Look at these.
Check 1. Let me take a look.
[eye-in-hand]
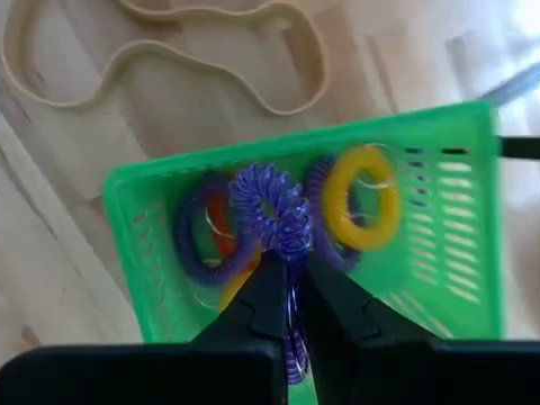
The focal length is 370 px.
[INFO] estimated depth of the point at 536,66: 23 cm
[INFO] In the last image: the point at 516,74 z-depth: 23 cm
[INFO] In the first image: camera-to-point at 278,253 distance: 10 cm
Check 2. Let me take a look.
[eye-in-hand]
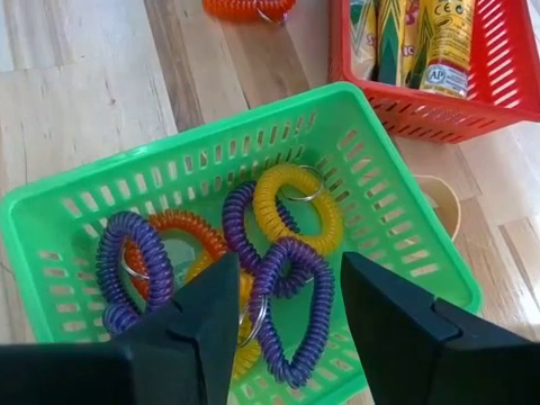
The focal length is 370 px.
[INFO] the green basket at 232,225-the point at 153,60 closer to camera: The green basket at 232,225
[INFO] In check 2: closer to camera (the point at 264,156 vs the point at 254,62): The point at 264,156
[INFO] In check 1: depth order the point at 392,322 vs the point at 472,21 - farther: The point at 472,21
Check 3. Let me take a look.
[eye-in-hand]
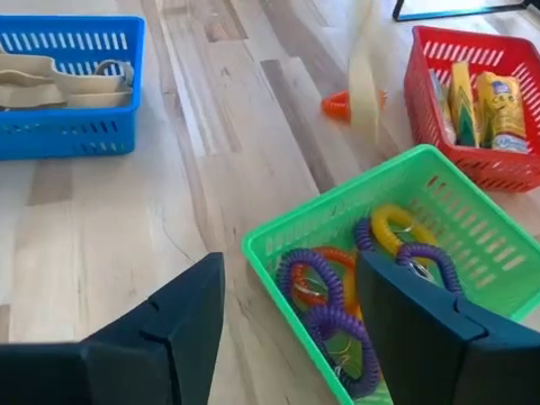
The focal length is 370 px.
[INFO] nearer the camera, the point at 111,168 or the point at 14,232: The point at 14,232
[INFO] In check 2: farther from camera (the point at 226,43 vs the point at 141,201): The point at 226,43
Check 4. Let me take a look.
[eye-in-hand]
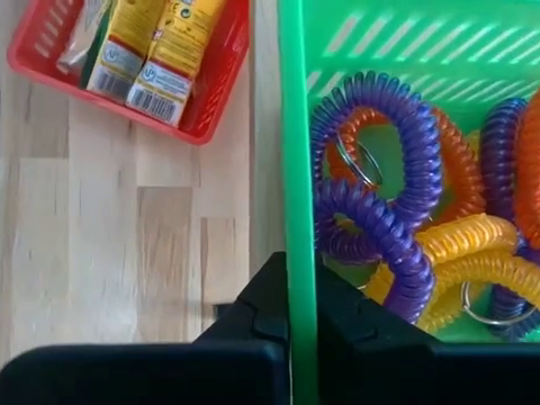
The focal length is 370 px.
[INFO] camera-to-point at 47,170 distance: 24 cm
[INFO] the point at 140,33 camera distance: 22 cm
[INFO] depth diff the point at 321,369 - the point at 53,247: -16 cm
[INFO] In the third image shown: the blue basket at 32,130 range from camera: 25 cm
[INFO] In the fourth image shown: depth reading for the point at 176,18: 21 cm
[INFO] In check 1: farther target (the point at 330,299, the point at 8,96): The point at 8,96
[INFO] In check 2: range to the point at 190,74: 22 cm
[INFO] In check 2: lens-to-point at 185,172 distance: 16 cm
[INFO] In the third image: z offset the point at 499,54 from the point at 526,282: 13 cm
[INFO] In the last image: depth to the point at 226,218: 27 cm
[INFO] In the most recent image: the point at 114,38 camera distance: 21 cm
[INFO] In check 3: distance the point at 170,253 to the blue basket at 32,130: 13 cm
